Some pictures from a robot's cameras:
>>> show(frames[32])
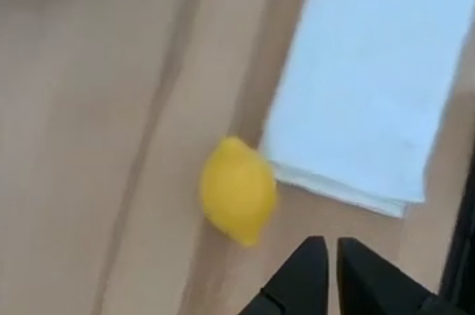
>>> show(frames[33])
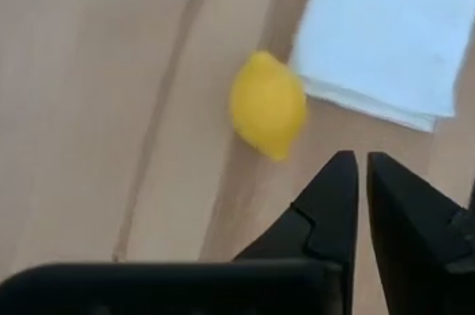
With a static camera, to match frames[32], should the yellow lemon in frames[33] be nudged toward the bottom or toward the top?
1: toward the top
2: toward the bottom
2: toward the bottom
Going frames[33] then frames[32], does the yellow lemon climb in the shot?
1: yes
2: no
2: no
